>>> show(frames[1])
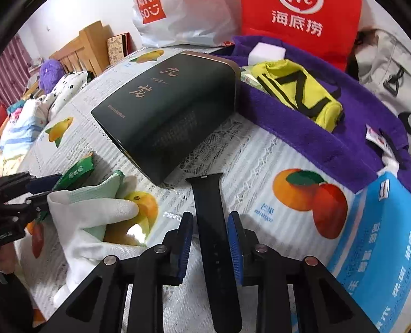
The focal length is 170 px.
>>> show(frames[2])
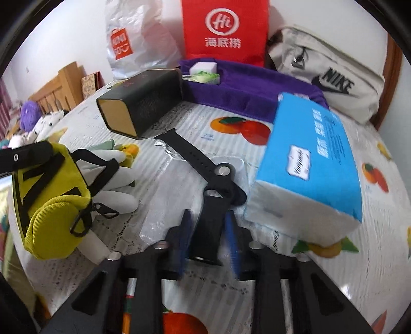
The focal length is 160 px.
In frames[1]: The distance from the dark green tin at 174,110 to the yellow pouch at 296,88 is 5.5 inches.
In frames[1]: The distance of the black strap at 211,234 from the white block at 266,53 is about 10.1 inches.
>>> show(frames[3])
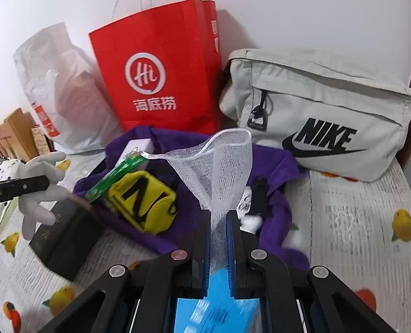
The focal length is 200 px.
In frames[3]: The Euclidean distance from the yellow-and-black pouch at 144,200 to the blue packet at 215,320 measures 7.7 inches.
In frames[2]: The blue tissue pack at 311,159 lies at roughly 3.6 inches from the camera.
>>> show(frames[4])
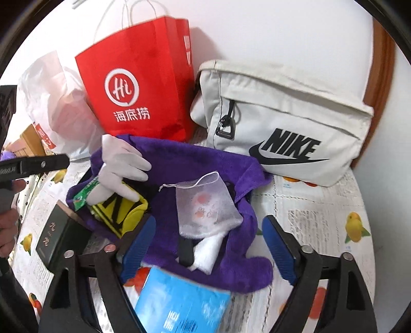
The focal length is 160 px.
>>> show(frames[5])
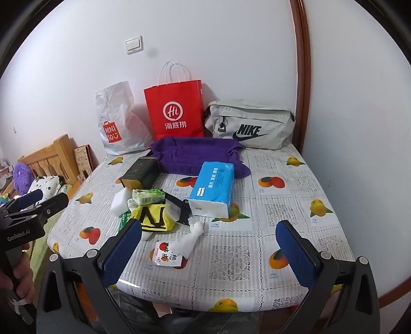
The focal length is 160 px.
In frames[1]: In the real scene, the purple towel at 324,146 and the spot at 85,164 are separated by 9.0 inches, point to point.
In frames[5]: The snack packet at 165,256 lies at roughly 11.2 inches from the camera.
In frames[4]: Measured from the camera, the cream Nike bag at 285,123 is 8.1 inches away.
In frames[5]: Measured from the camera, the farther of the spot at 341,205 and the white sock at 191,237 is the spot at 341,205.
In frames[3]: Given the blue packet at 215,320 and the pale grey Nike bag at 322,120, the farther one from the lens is the pale grey Nike bag.
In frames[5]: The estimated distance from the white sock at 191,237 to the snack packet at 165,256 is 2.6 inches.
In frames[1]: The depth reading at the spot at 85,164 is 5.4 inches.
